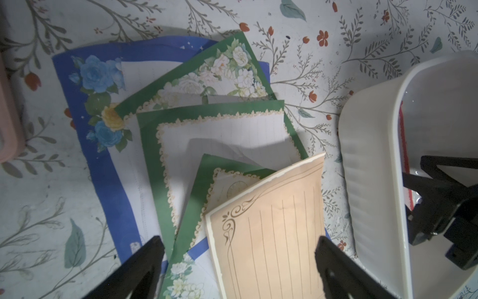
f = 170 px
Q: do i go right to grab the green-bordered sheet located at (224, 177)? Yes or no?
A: No.
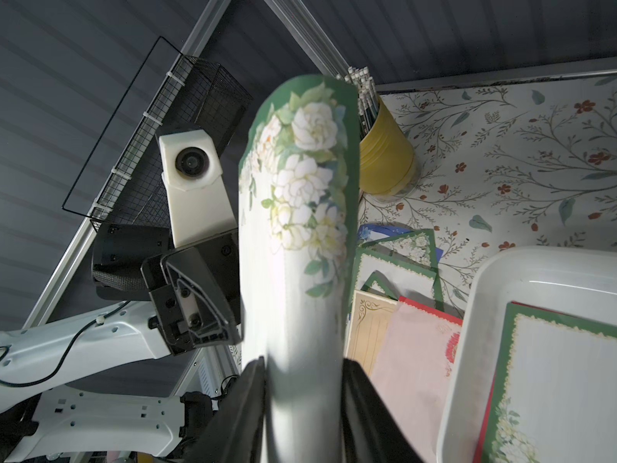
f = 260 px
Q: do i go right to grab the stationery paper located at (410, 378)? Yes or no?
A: Yes.
